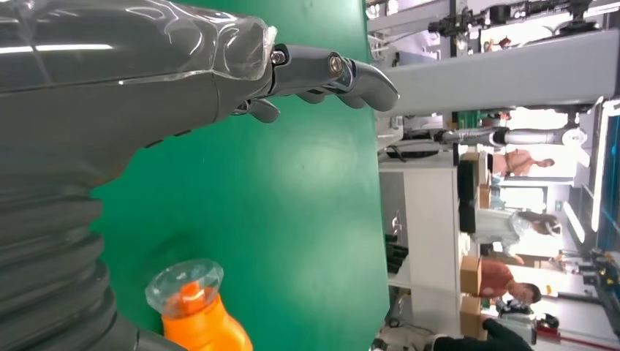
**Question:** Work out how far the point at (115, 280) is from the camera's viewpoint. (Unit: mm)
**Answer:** around 273 mm

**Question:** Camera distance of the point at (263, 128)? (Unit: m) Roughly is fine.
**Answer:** around 0.41 m

